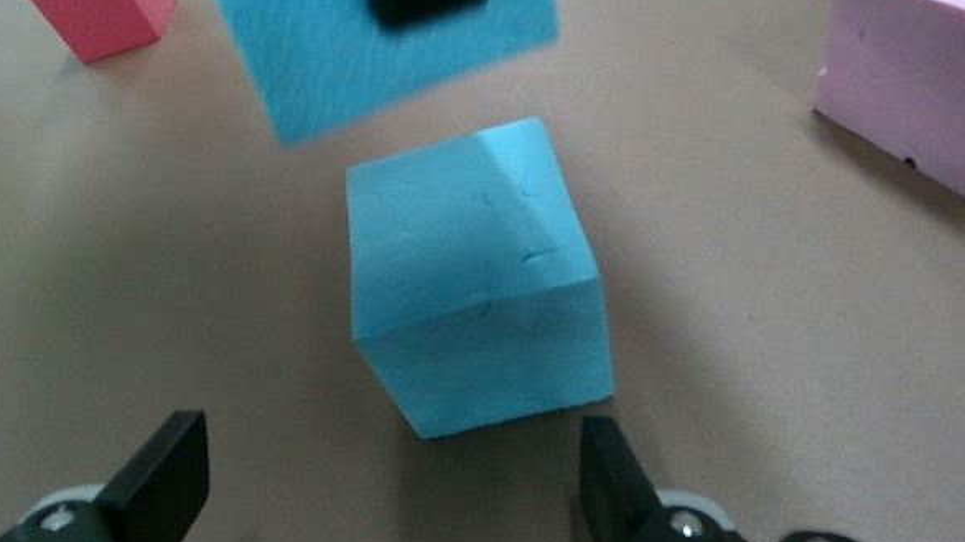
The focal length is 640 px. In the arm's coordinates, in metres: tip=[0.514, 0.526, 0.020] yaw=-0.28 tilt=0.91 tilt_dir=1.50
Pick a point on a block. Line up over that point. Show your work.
Block: pixel (480, 310)
Where the gripper would land: (432, 471)
Offset right in the picture ≈ 0.028 m
Offset up in the picture ≈ 0.014 m
Picture right, in the arm's axes = (cos(yaw), sin(yaw)) = (cos(-0.28), sin(-0.28)) = (0.961, -0.276)
Picture up, in the arm's axes = (-sin(yaw), cos(yaw)) = (0.276, 0.961)
Move = offset right × picture right + offset up × picture up = 0.028 × (0.961, -0.276) + 0.014 × (0.276, 0.961) = (0.031, 0.006) m
Goal = tip + move = (0.514, 0.526) + (0.031, 0.006) = (0.545, 0.532) m
Length of the move = √(0.031² + 0.006²) = 0.032 m
Lined up before the move (within 0.02 m)? 0.032 ≥ 0.02, so no
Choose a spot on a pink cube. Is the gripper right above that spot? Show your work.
Pink cube: pixel (893, 74)
Where the gripper would land: (432, 471)
Offset right in the picture ≈ 0.161 m
Offset up in the picture ≈ 0.094 m
Picture right, in the arm's axes = (cos(yaw), sin(yaw)) = (cos(-0.28), sin(-0.28)) = (0.961, -0.276)
Picture up, in the arm's axes = (-sin(yaw), cos(yaw)) = (0.276, 0.961)
Move = offset right × picture right + offset up × picture up = 0.161 × (0.961, -0.276) + 0.094 × (0.276, 0.961) = (0.181, 0.046) m
Goal = tip + move = (0.514, 0.526) + (0.181, 0.046) = (0.695, 0.572) m
Length of the move = √(0.181² + 0.046²) = 0.187 m
Lined up (within 0.02 m)? 0.187 ≥ 0.02, so no
